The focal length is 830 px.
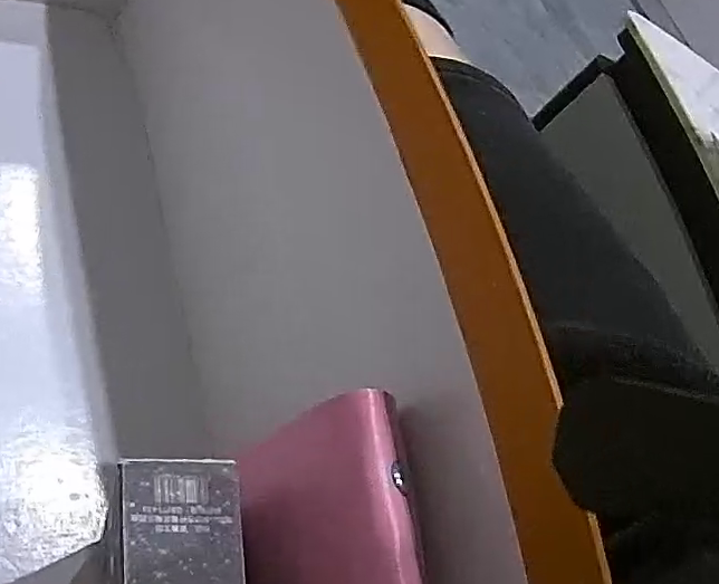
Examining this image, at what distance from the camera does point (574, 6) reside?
1.93 m

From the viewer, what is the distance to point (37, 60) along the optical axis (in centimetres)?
25.9

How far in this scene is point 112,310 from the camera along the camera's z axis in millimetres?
223

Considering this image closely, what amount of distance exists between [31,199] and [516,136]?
18.1 cm

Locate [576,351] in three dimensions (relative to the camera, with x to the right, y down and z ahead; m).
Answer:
(0.062, 0.015, 0.235)

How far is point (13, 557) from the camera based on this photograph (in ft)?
0.57

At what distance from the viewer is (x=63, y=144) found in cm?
24.5

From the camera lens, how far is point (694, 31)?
2.30 m

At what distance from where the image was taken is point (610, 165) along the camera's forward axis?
777 millimetres

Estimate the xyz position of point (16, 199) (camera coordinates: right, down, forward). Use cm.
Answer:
(-9.4, -2.9, 22.5)

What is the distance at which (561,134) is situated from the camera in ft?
2.78

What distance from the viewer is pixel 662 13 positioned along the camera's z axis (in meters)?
2.35

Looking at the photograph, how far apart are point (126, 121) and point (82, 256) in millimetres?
60

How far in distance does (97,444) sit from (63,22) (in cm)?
16.0

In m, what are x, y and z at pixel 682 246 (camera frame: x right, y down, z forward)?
(0.277, -0.049, 0.691)
